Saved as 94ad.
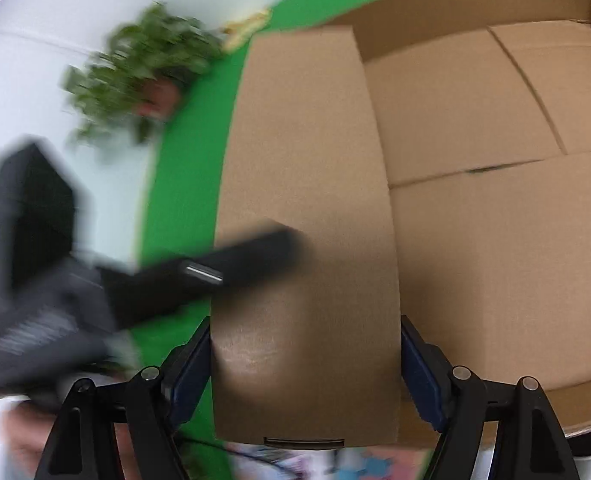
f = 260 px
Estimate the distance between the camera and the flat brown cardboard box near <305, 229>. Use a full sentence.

The z-distance from the camera to the flat brown cardboard box near <305, 229> is 0.107 m.

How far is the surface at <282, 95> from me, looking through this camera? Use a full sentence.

The surface at <282, 95> lies at roughly 0.131 m from the camera.

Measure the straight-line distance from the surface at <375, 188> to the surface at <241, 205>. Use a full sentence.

The vector from the surface at <375, 188> to the surface at <241, 205> has a length of 0.062 m.

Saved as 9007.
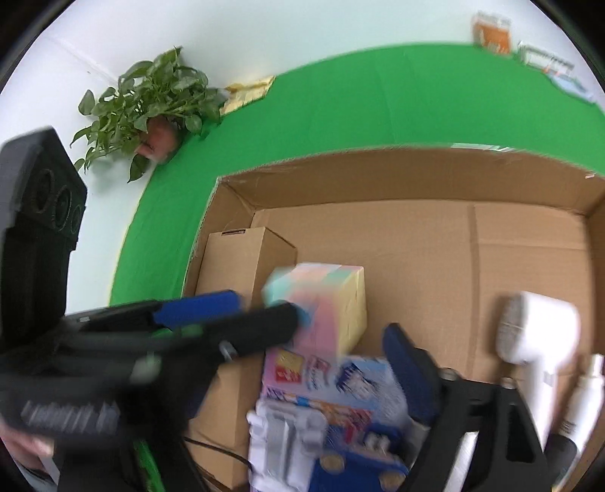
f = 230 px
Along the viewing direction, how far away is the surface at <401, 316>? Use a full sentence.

From where the picture was taken, the surface at <401, 316> is about 0.190 m away.

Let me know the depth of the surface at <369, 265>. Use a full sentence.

The range from the camera to the surface at <369, 265> is 0.217 m.

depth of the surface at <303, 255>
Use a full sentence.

In this image, the depth of the surface at <303, 255> is roughly 0.253 m.

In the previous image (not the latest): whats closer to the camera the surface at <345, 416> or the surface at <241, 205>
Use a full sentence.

Looking at the surface at <345, 416> and the surface at <241, 205>, what sits nearer the lens is the surface at <345, 416>.

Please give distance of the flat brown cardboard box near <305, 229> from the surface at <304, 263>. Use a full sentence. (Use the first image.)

The distance separating the flat brown cardboard box near <305, 229> and the surface at <304, 263> is roughly 0.014 m.

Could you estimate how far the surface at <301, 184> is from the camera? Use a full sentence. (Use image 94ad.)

By my estimate, the surface at <301, 184> is 0.117 m from the camera.

